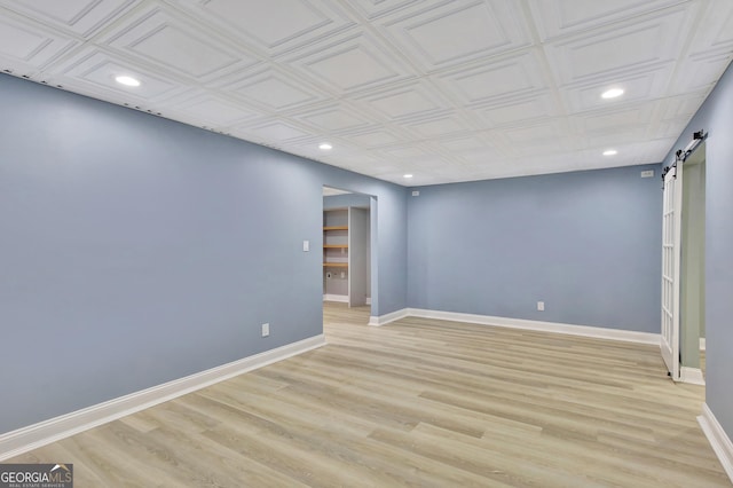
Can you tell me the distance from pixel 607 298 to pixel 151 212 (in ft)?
18.9

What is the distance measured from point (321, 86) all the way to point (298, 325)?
2.94 meters

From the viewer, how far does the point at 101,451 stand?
2.31m

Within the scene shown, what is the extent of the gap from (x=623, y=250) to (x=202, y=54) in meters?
5.56

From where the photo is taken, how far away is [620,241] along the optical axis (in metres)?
5.08

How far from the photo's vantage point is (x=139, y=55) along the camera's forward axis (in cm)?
210

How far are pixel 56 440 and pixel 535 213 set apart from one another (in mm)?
6020

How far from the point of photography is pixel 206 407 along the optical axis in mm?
2953

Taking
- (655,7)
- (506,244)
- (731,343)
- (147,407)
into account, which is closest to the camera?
(655,7)

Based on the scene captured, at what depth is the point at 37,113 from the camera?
8.00 feet

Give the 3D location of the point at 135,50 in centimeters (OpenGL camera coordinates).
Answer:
(-131, 109, -205)

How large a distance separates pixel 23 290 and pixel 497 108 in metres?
3.62

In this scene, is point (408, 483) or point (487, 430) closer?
point (408, 483)

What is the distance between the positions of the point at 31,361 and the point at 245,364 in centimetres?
177

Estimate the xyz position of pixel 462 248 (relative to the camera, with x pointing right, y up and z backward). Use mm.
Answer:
(1668, -70, -6293)

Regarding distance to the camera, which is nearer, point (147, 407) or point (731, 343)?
point (731, 343)

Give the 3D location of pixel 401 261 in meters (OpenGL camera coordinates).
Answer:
(0.64, -0.33, -6.66)

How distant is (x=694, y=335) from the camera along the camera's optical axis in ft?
11.6

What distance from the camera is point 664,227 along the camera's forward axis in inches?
162

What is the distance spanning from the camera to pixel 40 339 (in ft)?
7.98

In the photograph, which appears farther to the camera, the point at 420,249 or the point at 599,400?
the point at 420,249

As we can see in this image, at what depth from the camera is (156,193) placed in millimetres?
3070

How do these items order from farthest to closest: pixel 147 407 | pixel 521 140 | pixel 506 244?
pixel 506 244 > pixel 521 140 > pixel 147 407
